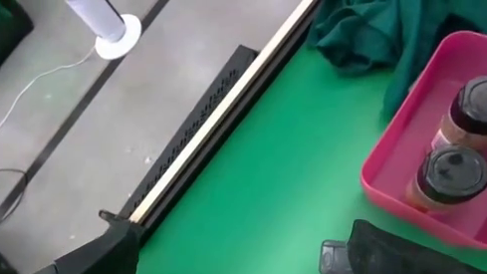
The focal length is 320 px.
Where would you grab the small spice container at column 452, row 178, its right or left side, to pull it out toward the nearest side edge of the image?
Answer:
Right.
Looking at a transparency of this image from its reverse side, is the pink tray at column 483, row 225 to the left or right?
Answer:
Left.
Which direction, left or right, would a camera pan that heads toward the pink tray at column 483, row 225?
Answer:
Right.
